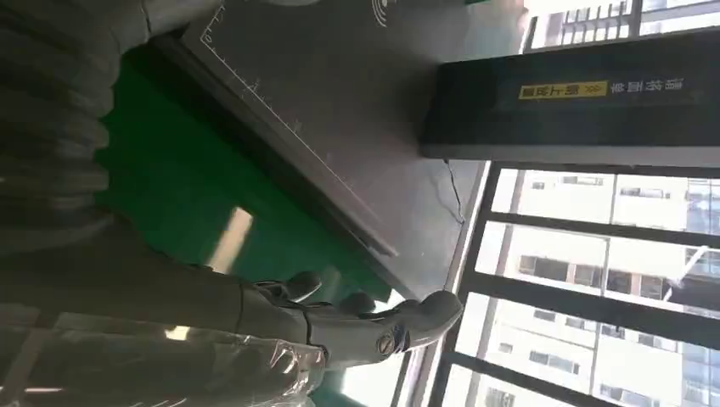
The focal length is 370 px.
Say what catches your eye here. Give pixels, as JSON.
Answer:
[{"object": "parcel", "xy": [162, 369]}]

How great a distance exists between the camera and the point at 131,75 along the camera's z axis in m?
0.248
